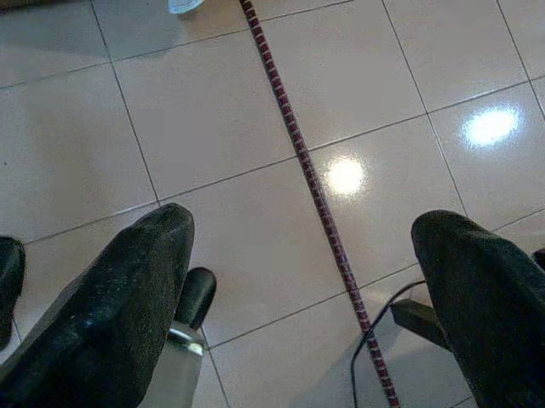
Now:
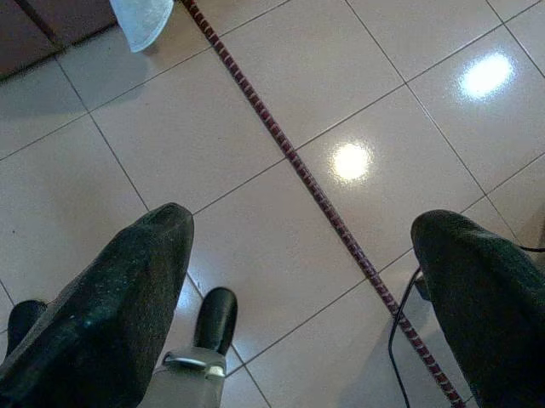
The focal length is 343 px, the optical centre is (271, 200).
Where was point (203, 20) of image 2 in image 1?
[248, 1]
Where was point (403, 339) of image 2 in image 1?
[367, 357]
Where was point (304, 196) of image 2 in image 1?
[305, 198]
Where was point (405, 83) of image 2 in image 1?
[426, 113]
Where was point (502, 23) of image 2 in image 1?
[529, 80]
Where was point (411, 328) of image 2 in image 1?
[377, 348]
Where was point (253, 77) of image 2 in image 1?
[283, 70]
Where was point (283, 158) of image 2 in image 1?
[294, 156]
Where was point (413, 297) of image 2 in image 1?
[386, 319]
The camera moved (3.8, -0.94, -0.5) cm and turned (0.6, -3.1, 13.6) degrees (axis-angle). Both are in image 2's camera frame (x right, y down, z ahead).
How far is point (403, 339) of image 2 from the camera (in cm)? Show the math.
In image 1: (367, 357)
Lens distortion: small
Without the rotation = (367, 357) rotated by (-0.6, 3.1, -13.6) degrees = (423, 335)
Parallax in x = 423 - 403 = 20 px
Pixels from centre = 423 - 271 = 152 px
Depth = (focal length × move right - pixels from centre × move ahead) / parallax = (343 × 3.8 - 152 × (-0.5)) / 20 = (1303.4 - (-76)) / 20 = 1379.4 / 20 = 69.0 cm
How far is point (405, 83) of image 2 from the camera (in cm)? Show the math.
In image 1: (426, 113)
Lens distortion: small
Without the rotation = (426, 113) rotated by (-0.6, 3.1, -13.6) degrees = (423, 78)
Parallax in x = 423 - 405 = 18 px
Pixels from centre = 423 - 271 = 152 px
Depth = (focal length × move right - pixels from centre × move ahead) / parallax = (343 × 3.8 - 152 × (-0.5)) / 18 = (1303.4 - (-76)) / 18 = 1379.4 / 18 = 76.6 cm
